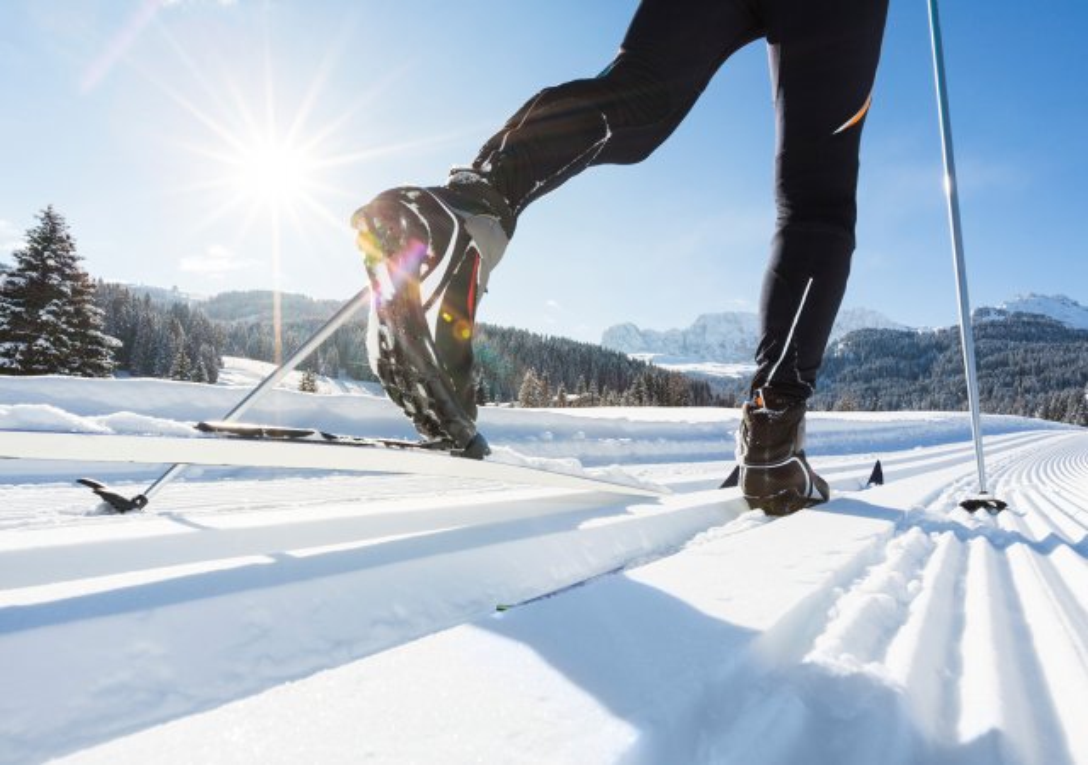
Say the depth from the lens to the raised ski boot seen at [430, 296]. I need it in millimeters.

About 705 mm from the camera.

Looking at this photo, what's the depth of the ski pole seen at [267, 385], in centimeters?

That's 94.0 cm.

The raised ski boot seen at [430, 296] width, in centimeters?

Approximately 10.0 cm.

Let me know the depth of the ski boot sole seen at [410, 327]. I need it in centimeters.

The camera is 69.4 cm from the ski boot sole seen at [410, 327].

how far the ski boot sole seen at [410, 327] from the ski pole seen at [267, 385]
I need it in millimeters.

Roughly 336 mm in a straight line.

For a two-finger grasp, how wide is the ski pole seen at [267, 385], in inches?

It's about 0.6 in across.

